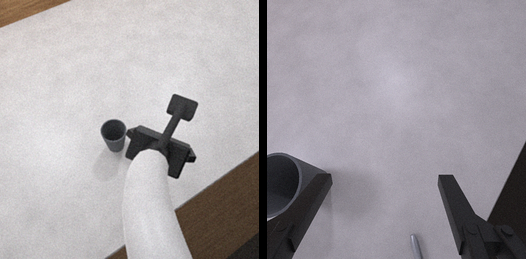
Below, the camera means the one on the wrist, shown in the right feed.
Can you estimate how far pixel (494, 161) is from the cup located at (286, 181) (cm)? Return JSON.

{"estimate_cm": 29.3}

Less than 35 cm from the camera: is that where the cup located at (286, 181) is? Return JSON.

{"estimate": true}

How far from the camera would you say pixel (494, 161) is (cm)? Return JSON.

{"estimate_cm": 24.6}

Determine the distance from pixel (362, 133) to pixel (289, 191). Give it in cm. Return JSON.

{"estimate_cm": 12.9}

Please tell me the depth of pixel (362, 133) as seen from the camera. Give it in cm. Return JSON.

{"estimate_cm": 27.7}

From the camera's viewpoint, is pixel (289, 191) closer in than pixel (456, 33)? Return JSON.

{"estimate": true}

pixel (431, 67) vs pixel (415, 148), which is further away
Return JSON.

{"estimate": "pixel (431, 67)"}

